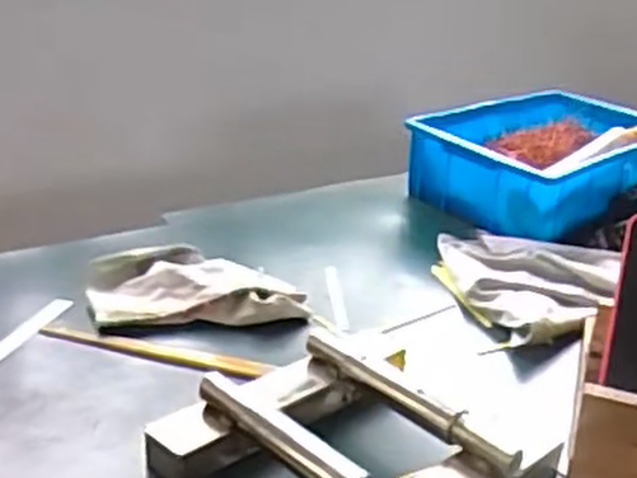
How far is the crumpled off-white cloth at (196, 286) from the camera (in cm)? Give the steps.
Endpoints: (86, 296), (305, 293)
Physical span ≈ 18.0 cm
Span in the image = √((305 − 86)² + (296 − 293)²) = 219 px
Focal length ≈ 910 px
Distance = focal length × physical span ÷ span in the image = 910 × 18.0 ÷ 219 = 74.8 cm
